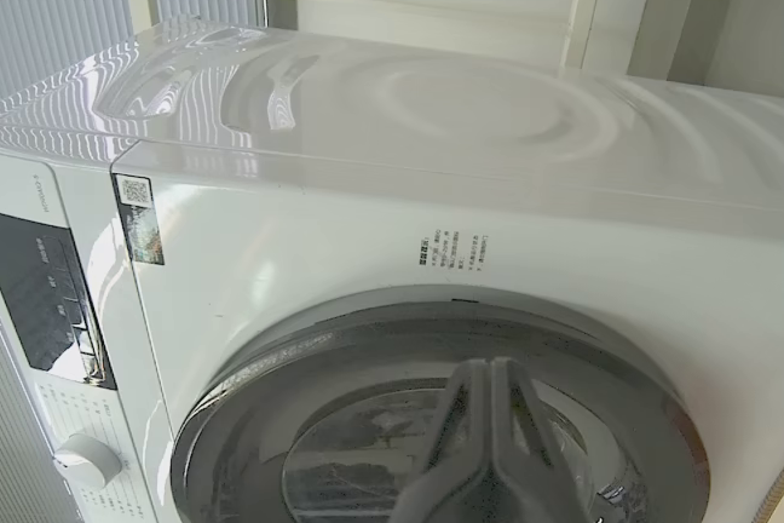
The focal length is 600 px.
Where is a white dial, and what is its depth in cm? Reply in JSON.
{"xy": [84, 460], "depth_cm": 54.5}
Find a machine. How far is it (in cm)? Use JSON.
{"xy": [546, 208], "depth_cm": 41.2}
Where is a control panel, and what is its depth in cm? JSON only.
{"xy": [42, 293], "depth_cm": 45.6}
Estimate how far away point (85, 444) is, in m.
0.55
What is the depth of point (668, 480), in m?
0.51
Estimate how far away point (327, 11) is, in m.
1.26
